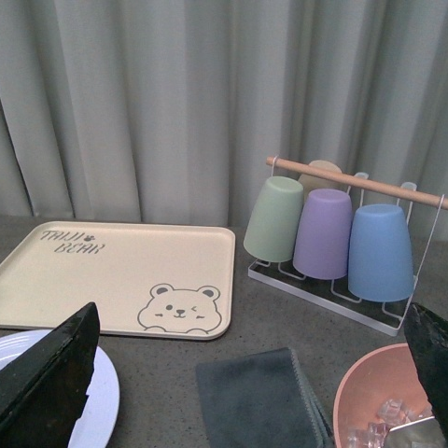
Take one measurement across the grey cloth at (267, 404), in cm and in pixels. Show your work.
Physical size ≈ 12.0 cm
Edge pixels: (203, 416), (314, 396)
Size in the image = √((314 − 203)² + (416 − 396)²) = 113 px
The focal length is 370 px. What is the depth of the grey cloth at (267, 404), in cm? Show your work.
Distance = focal length × physical size / size in the image = 370 × 12.0 / 113 = 39.3 cm
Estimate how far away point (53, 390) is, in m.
0.077
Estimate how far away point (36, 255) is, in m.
0.652
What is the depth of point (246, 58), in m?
0.608
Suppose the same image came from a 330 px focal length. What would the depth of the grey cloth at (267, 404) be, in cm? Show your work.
Distance = focal length × physical size / size in the image = 330 × 12.0 / 113 = 35.0 cm
